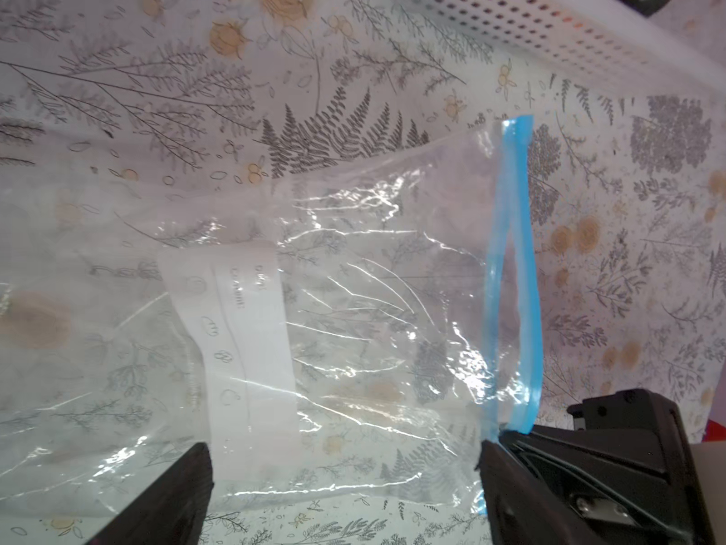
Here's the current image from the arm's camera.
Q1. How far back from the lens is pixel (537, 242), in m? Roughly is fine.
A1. 0.33

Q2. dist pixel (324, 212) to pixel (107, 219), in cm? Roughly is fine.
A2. 15

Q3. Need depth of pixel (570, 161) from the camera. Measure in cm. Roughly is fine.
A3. 34

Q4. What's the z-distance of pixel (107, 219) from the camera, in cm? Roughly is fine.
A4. 19

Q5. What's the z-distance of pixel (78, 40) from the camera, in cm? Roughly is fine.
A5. 18

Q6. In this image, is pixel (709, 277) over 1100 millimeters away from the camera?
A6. no

